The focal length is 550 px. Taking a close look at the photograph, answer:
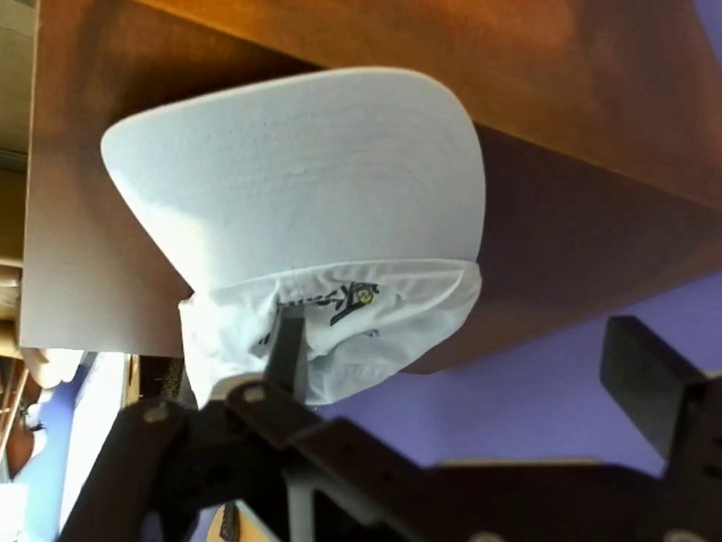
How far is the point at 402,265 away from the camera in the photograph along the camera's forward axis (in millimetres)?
225

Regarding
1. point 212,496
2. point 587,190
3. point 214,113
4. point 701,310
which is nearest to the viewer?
point 212,496

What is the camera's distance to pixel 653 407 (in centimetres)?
13.6

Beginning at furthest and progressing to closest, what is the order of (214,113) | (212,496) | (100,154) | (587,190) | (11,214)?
(11,214), (587,190), (100,154), (214,113), (212,496)

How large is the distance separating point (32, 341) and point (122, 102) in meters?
0.304

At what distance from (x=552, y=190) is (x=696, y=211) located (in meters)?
0.097

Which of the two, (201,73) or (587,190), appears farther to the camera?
(587,190)

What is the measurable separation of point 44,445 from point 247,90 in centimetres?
512.2

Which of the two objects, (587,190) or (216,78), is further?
(587,190)

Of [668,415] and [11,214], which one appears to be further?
[11,214]

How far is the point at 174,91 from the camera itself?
18.3 centimetres

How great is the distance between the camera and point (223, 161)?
18.0cm

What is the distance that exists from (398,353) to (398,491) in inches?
9.30

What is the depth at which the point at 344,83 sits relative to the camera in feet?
0.562

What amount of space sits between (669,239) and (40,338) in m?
0.433

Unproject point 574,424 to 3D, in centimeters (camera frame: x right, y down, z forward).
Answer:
(17.9, 12.9, 46.6)

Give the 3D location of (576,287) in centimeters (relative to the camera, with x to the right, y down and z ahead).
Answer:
(15.0, 1.2, 38.8)

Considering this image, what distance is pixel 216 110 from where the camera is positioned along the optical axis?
0.555 ft

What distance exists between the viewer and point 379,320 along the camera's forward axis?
247 millimetres

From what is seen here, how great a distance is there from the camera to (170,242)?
0.216 m

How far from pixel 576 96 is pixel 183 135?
18.5 cm

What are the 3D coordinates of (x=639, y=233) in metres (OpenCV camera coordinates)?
(0.157, -0.021, 0.315)

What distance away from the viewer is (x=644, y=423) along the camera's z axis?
0.140m
